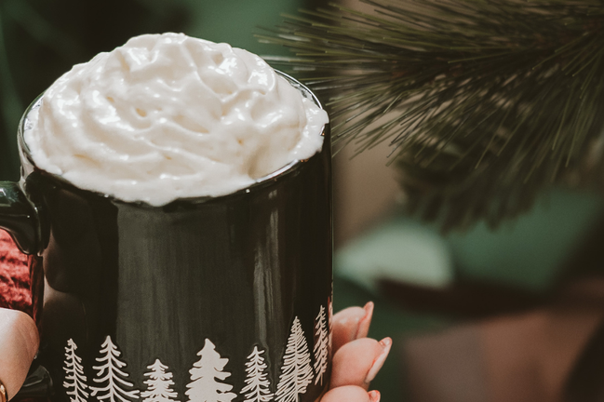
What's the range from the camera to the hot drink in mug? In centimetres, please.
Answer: approx. 41.8 cm
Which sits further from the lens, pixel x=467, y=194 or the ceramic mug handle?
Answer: pixel x=467, y=194
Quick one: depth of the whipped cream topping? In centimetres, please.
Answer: approx. 42.1 cm
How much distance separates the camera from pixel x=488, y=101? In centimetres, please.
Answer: approx. 44.0 cm
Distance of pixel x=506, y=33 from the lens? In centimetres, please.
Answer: approx. 43.2 cm
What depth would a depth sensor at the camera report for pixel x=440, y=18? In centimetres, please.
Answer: approx. 44.4 cm
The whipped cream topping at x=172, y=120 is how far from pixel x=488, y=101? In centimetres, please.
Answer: approx. 9.5 cm
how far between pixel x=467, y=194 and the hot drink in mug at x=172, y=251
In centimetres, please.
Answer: approx. 14.2 cm
